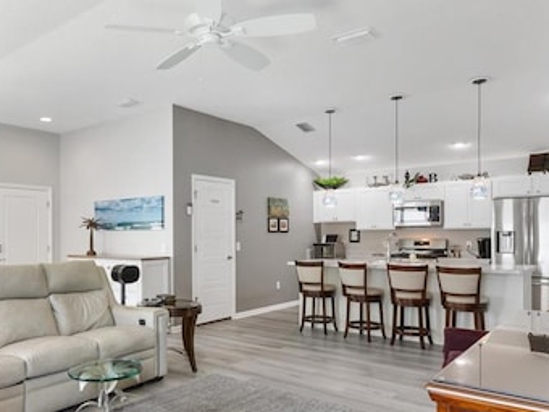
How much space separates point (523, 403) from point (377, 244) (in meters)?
8.48

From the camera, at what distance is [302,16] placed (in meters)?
3.10

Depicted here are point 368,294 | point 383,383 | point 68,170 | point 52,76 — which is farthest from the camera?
point 68,170

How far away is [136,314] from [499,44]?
4251 mm

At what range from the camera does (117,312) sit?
13.2 feet

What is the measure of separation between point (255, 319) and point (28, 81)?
14.9 feet

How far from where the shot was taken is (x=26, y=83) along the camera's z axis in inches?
205

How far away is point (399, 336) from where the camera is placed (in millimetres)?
5905

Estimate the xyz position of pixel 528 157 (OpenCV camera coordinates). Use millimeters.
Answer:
(3868, -712, 8302)

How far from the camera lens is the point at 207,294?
22.1 ft

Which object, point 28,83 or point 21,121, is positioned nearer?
point 28,83

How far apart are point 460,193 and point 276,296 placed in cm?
341

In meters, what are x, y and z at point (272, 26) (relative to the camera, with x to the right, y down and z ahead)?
(-0.04, -1.15, 3.21)

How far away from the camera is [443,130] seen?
769 cm

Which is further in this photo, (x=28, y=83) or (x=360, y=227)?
(x=360, y=227)

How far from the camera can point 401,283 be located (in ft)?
18.6

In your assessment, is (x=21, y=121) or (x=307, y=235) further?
(x=307, y=235)

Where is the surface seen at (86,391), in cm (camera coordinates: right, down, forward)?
(-139, 138, 327)

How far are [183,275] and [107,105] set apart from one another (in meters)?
2.52

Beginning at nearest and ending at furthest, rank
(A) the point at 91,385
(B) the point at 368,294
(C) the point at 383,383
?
1. (A) the point at 91,385
2. (C) the point at 383,383
3. (B) the point at 368,294

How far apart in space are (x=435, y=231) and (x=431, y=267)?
3199 mm

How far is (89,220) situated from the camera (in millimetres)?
6673

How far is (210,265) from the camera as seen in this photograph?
6.84 metres
